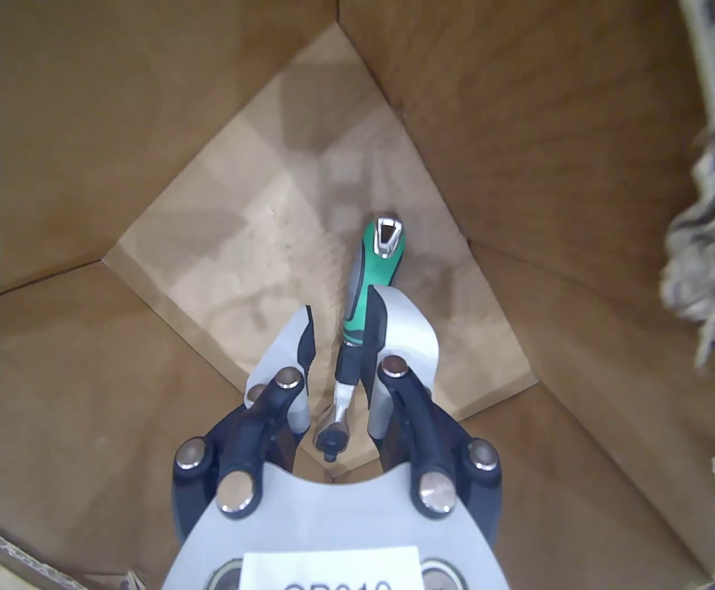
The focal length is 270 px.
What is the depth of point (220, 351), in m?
0.22
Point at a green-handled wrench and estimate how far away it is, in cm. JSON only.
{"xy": [381, 251], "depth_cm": 16.0}
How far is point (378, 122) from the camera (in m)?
0.15
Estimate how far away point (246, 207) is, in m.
0.18
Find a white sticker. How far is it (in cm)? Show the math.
Pixel: (393, 568)
Endpoints: (241, 568), (420, 568)
Apparent span = 420 - 241 = 179 px
Real span ≈ 3.3 cm
Distance from the camera = focal length · real span / apparent span = 270 · 3.3 / 179 = 5.0 cm
